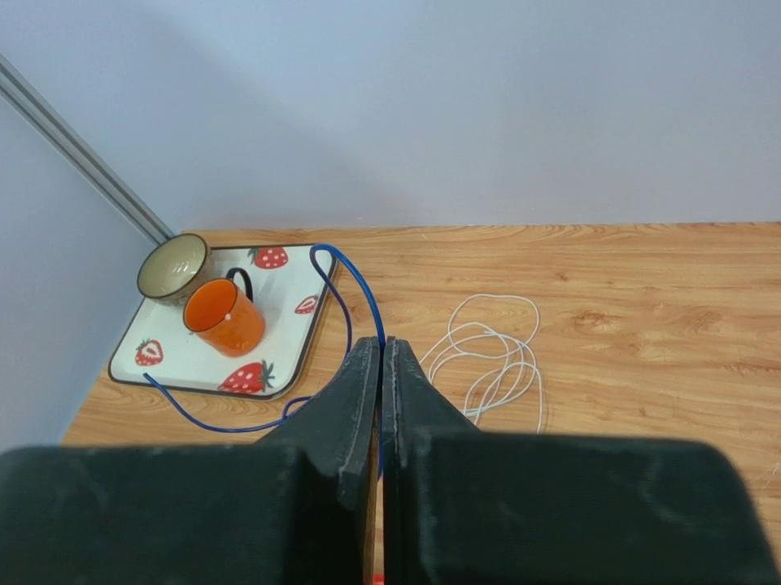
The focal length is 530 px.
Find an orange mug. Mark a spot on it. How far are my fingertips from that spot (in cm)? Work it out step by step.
Where the fingertips would meet: pixel (377, 351), depth ≈ 14.9 cm
Orange mug: pixel (221, 315), depth ≈ 74.7 cm
Ahead = object depth - fingertip depth = 74.7 - 14.9 = 59.8 cm
Right of the fingertips ≈ -22.4 cm
Down from the fingertips ≈ 1.9 cm
Total distance = √(ahead² + right² + down²) = √(59.8² + (-22.4)² + 1.9²) = 63.9 cm
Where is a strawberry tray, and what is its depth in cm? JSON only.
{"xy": [160, 350], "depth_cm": 83.6}
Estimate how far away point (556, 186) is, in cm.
66.4
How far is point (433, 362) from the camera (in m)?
0.665
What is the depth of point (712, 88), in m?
0.507
